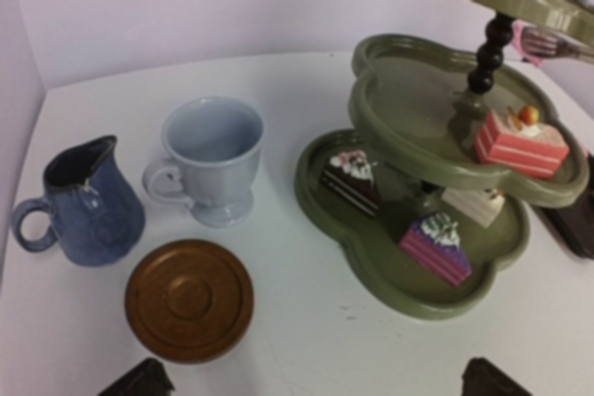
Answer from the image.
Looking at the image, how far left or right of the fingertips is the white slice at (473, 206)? 168 mm right
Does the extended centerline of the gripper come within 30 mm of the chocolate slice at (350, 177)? no
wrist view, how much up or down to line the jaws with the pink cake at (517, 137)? 41 mm up
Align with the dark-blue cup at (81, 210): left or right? left
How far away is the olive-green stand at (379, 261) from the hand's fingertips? approximately 231 mm
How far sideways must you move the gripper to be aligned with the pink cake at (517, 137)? 130 mm right
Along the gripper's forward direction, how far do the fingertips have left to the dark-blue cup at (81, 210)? approximately 148 mm
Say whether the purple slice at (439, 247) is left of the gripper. no
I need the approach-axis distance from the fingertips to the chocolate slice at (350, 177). approximately 259 mm
